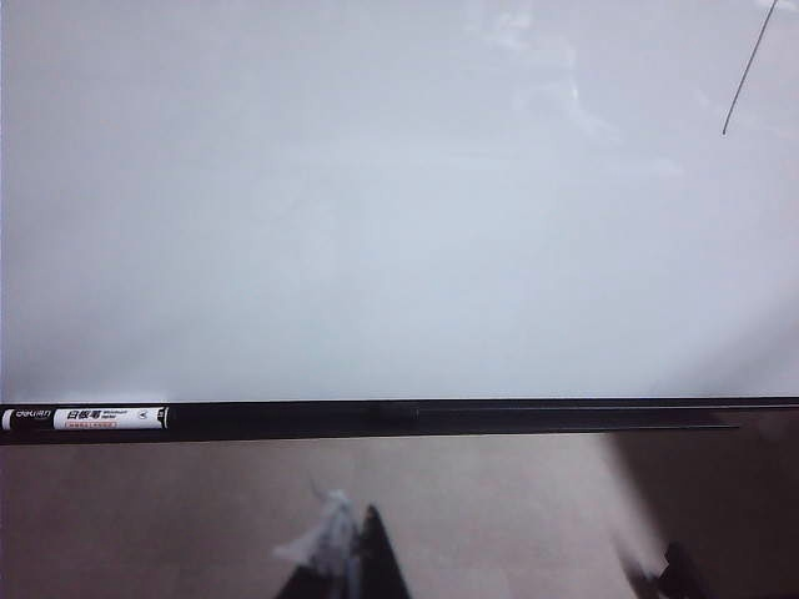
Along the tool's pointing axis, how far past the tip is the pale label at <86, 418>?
0.246 m

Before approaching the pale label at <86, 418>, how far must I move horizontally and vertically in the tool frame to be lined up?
0.222 m to the left, 0.190 m down

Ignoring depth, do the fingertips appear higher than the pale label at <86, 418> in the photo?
no

